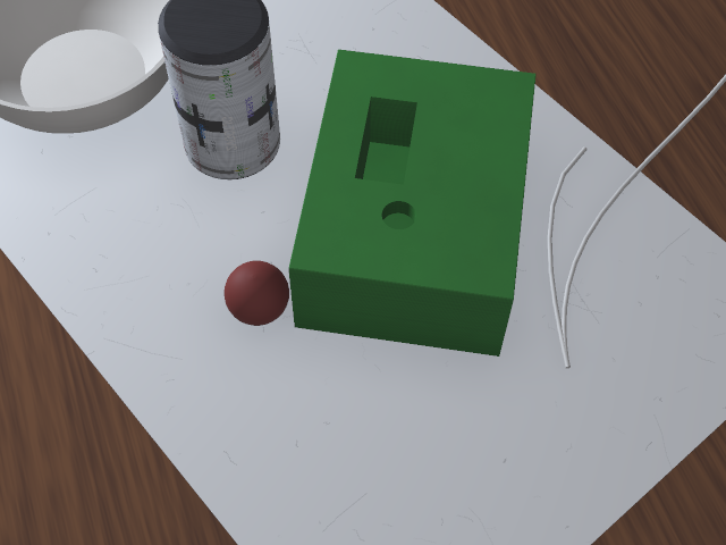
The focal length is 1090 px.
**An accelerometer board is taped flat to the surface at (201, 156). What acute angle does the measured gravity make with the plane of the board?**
0°.

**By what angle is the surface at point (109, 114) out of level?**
77°.

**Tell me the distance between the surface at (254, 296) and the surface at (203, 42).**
6 in.

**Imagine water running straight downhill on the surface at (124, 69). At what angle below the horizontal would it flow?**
0°.

